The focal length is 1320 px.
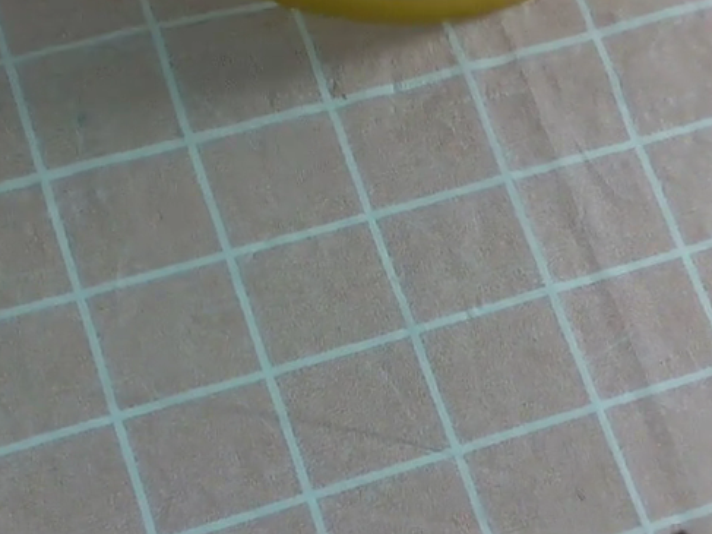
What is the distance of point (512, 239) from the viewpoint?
44.1 cm

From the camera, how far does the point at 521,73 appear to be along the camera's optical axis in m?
0.461

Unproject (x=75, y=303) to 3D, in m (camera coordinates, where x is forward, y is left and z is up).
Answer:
(0.397, 0.085, -0.011)

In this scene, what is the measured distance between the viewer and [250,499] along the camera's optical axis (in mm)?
390

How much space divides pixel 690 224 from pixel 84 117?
0.673 ft

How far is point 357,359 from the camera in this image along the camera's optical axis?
1.356 feet

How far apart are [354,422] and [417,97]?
0.115 metres

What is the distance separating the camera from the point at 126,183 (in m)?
0.413

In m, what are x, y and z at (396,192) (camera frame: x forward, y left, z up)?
(0.436, -0.013, 0.024)

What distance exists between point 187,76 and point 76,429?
12.3cm

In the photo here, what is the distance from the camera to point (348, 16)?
0.450 metres

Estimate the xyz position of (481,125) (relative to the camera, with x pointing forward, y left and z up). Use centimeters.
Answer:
(45.1, -4.2, 4.7)

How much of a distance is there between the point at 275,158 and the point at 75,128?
0.065m

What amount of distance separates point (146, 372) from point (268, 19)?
129 millimetres

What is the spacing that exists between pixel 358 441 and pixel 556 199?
10.9cm

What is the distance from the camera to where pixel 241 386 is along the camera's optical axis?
40.1 cm

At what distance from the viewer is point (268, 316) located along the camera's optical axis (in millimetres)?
411

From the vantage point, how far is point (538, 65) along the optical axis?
464mm

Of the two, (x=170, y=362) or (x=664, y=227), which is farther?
(x=664, y=227)

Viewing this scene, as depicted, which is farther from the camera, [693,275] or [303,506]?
[693,275]
